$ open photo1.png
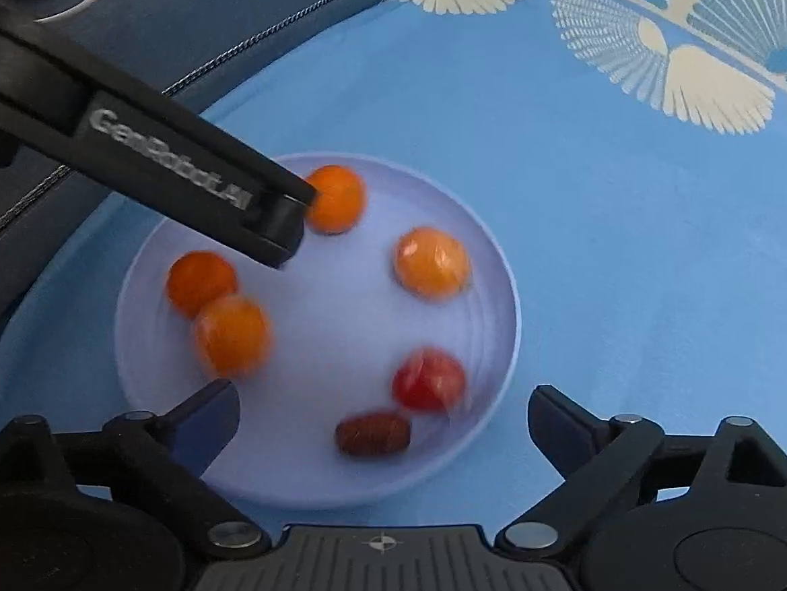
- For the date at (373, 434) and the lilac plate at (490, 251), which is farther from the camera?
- the lilac plate
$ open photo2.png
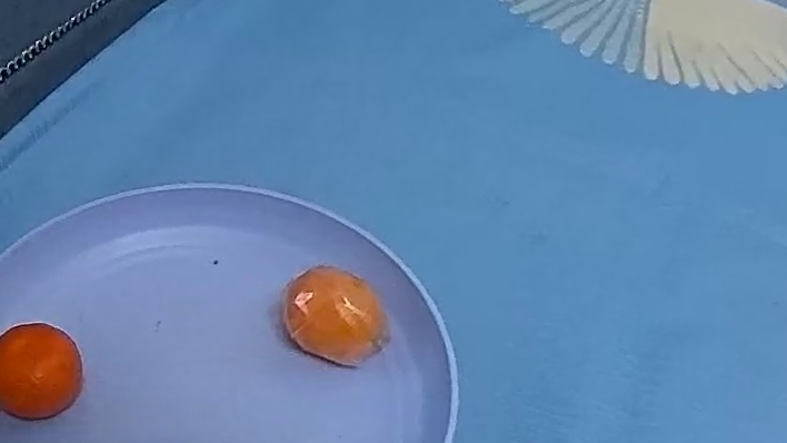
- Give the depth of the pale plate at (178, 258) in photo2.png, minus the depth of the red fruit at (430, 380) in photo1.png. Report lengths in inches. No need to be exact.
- 6 inches
